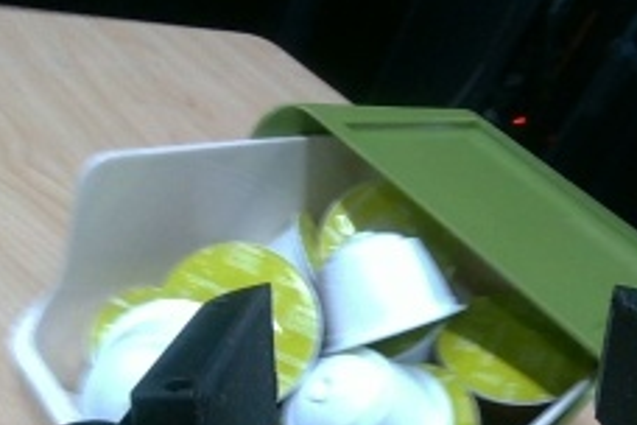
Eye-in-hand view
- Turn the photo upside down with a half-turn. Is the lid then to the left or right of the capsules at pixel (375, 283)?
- Left
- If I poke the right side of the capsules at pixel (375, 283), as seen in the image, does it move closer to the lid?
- No
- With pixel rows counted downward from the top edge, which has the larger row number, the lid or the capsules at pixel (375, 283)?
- The capsules
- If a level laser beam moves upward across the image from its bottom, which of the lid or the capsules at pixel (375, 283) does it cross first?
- The capsules
